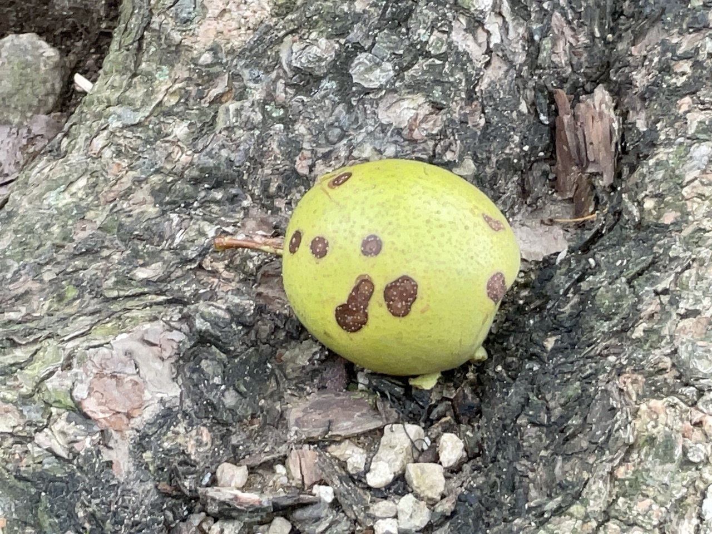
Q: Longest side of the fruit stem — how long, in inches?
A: 0.7 inches.
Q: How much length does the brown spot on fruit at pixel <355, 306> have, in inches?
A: 0.5 inches.
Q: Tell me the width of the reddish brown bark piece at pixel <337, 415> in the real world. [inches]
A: 0.4 inches.
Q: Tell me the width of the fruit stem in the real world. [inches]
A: 0.1 inches.
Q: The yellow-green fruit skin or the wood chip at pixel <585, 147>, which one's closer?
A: The yellow-green fruit skin.
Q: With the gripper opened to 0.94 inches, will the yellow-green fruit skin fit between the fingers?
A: No.
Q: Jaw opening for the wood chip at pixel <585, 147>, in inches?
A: 0.6 inches.
